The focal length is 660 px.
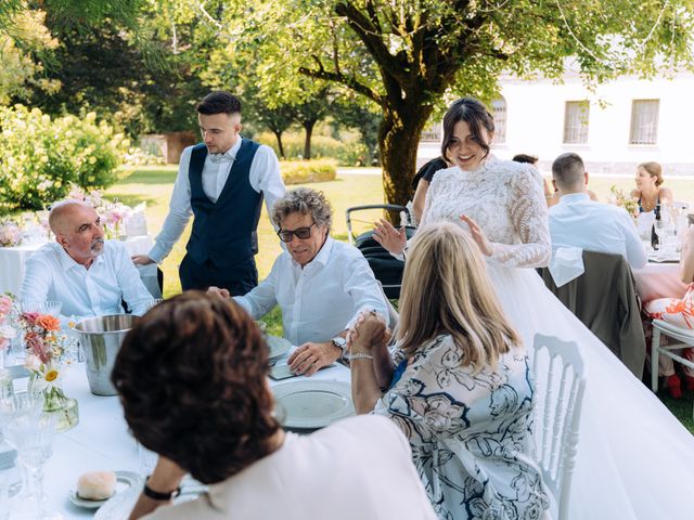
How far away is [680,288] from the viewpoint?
12.8 ft

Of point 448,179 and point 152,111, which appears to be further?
point 152,111

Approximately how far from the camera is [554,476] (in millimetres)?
1830

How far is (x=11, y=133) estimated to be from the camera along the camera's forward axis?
31.0 feet

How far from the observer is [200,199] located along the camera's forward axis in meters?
3.32

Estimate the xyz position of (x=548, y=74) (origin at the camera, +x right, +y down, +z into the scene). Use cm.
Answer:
(214, -198, 698)

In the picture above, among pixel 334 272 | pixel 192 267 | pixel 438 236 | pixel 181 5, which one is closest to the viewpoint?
pixel 438 236

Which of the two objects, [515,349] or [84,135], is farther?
[84,135]

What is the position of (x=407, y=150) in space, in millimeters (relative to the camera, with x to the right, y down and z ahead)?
(633, -1158, 6906)

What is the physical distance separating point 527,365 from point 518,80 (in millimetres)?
19964

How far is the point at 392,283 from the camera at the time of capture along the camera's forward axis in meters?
4.55

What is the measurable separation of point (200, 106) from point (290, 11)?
2924 millimetres

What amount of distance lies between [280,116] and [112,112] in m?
6.20

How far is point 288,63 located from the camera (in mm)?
6699

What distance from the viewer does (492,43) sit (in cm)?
627

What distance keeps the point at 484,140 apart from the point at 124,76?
22903 millimetres

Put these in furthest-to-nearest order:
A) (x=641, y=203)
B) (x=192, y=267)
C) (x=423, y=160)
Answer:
(x=423, y=160) → (x=641, y=203) → (x=192, y=267)

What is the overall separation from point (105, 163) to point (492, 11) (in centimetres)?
762

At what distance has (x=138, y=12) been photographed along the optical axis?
7.80 feet

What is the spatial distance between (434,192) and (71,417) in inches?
73.0

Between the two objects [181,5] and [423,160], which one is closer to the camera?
[181,5]

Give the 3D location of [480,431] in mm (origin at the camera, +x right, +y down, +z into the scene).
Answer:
(312, 400, 1529)

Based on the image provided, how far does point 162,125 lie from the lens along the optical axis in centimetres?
2708
